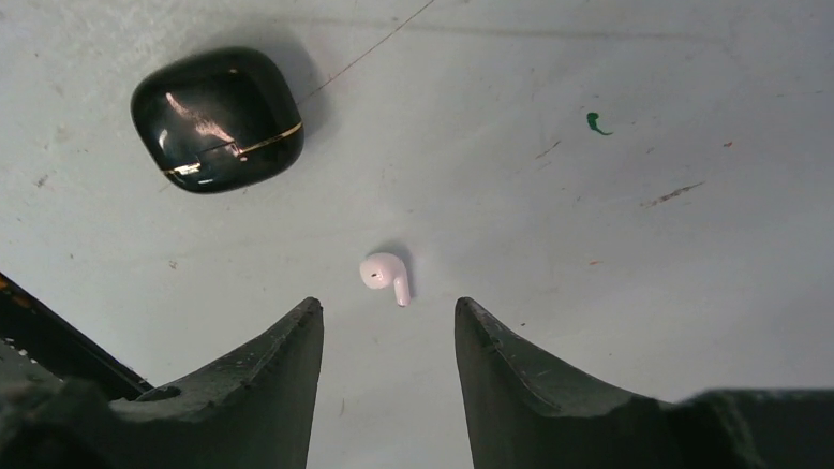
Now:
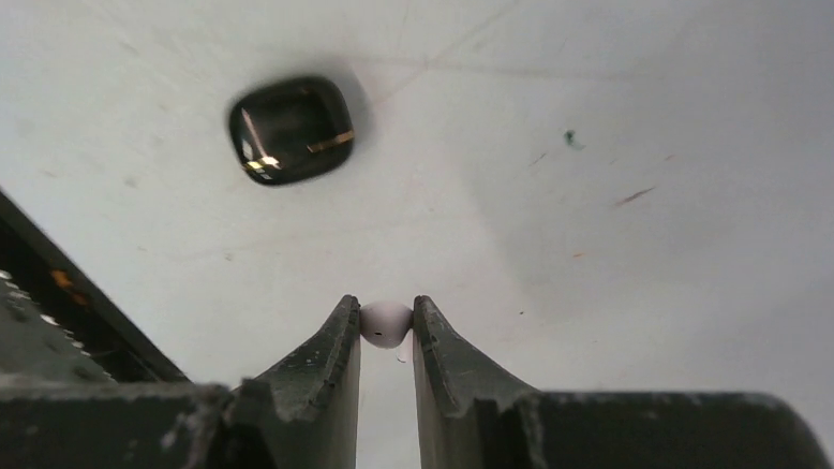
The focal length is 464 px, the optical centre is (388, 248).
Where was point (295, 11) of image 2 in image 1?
out of view
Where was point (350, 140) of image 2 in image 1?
[298, 131]
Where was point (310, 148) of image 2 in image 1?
[239, 153]
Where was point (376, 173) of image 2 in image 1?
[339, 168]
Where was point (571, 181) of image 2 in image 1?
[592, 176]
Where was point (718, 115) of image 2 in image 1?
[805, 86]
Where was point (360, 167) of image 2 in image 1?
[318, 163]
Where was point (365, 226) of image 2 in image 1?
[329, 230]
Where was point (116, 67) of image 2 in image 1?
out of view
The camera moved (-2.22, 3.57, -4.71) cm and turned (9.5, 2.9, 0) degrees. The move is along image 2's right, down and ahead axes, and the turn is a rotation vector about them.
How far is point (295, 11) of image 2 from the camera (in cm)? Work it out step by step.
Same point in image 1: out of view, so can't triangulate
Depth ≈ 19.8 cm
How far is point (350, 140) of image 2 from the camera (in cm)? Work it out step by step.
Same point in image 1: (298, 131)
Lens distortion: small
Corrected for the turn = (298, 131) rotated by (-9.5, -2.9, 0) degrees = (276, 209)
Disparity in x = 276 - 350 = -74 px
Pixels from centre = 276 - 388 = -112 px
Depth = (focal length * move right - pixels from centre * move ahead) / disparity = (464 * (-2.22) - (-112) * (-4.71)) / (-74) = (-1030.08 - 527.52) / (-74) = -1557.6 / (-74) = 21.0 cm
